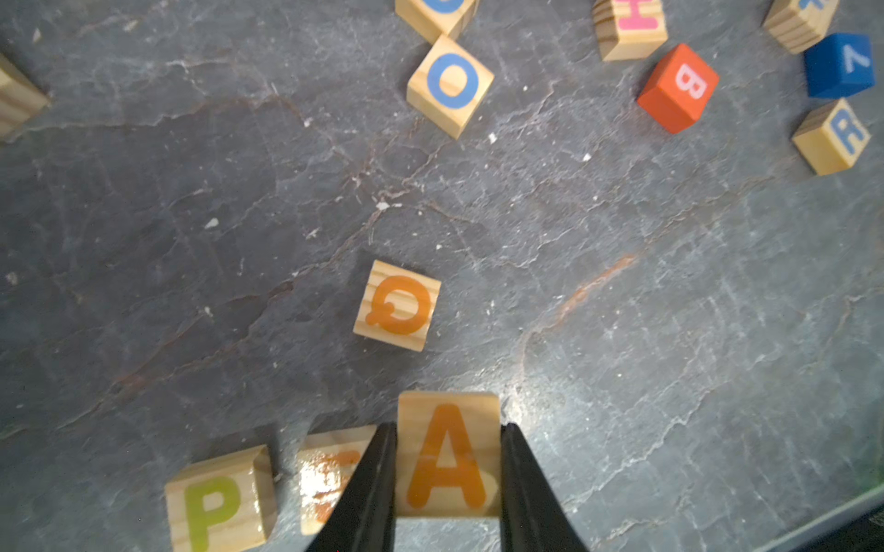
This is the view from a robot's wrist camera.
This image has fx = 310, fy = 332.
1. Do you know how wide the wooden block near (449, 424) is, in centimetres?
around 2.8 centimetres
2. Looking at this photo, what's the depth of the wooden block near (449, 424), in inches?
around 3.3 inches
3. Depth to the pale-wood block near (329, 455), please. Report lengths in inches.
around 4.8 inches
